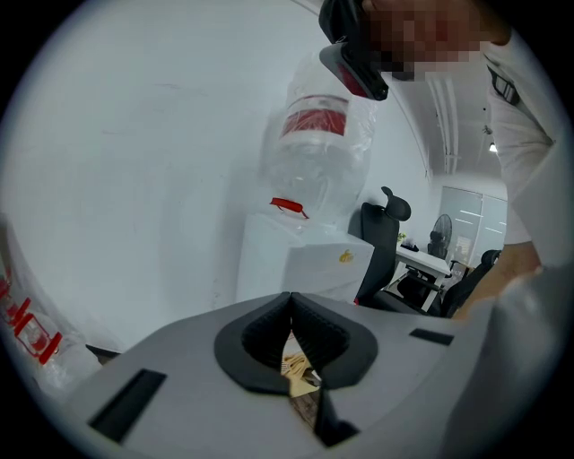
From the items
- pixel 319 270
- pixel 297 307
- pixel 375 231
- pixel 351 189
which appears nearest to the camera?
pixel 297 307

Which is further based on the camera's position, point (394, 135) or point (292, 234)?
point (394, 135)

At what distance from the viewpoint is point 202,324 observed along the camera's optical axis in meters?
0.056

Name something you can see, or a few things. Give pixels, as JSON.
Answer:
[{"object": "upturned clear bottle", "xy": [318, 134]}, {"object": "white water dispenser", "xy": [308, 264]}]

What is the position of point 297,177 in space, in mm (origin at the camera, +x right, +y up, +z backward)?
(17, 103, -265)

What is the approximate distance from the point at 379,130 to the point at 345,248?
0.986 meters

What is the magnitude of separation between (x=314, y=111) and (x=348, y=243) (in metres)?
0.291

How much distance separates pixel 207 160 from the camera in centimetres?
32.6

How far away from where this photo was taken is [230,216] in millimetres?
395

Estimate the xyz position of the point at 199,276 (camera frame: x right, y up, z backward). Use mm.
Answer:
(-292, -161, -382)

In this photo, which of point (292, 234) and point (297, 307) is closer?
point (297, 307)

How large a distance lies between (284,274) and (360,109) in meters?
0.397

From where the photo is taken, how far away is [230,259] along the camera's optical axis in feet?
1.390

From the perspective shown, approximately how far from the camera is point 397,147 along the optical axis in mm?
903

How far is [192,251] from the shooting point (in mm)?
359

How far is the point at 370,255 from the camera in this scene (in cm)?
33.8

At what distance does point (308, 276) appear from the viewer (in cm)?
22.7

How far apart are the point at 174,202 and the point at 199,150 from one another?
0.532 feet
